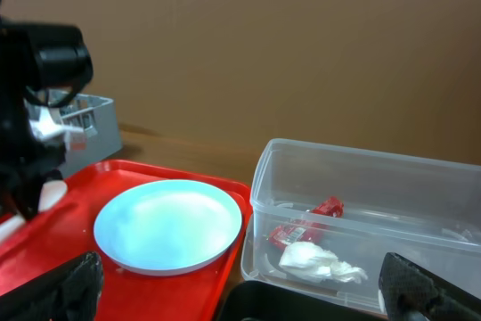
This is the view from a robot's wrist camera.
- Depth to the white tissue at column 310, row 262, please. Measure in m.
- 0.295 meters
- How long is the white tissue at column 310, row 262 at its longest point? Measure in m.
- 0.072 meters
